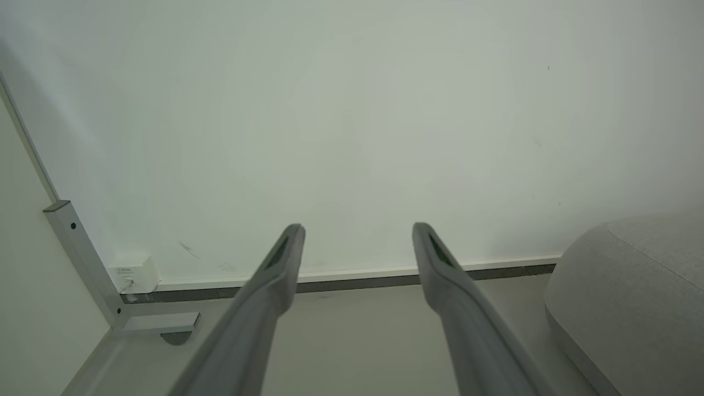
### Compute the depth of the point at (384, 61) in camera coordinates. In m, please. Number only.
0.539

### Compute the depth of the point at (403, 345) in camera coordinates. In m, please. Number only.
0.639

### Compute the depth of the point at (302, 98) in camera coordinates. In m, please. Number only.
0.555

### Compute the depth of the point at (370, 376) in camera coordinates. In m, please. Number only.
0.573

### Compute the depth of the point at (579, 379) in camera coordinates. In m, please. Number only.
0.548

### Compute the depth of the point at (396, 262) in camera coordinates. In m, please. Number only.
0.776

